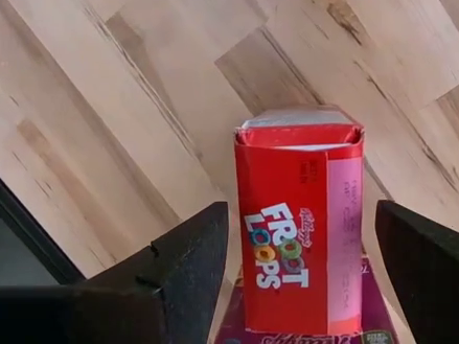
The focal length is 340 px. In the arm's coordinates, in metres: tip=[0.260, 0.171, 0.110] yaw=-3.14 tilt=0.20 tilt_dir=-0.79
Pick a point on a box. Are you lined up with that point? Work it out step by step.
Box: at (299, 144)
Where the gripper would land: (306, 213)
Offset right in the picture ≈ -0.002 m
Offset up in the picture ≈ 0.023 m
Picture right, in the arm's axes = (cos(yaw), sin(yaw)) = (cos(-3.14), sin(-3.14)) = (-1.000, -0.002)
Picture up, in the arm's axes = (-sin(yaw), cos(yaw)) = (0.002, -1.000)
Move = offset right × picture right + offset up × picture up = -0.002 × (-1.000, -0.002) + 0.023 × (0.002, -1.000) = (0.002, -0.023) m
New position = tip + move = (0.260, 0.171) + (0.002, -0.023) = (0.262, 0.148) m
Distance to move = √(0.002² + (-0.023)²) = 0.023 m
Lined up (within 0.02 m)? 0.023 ≥ 0.02, so no
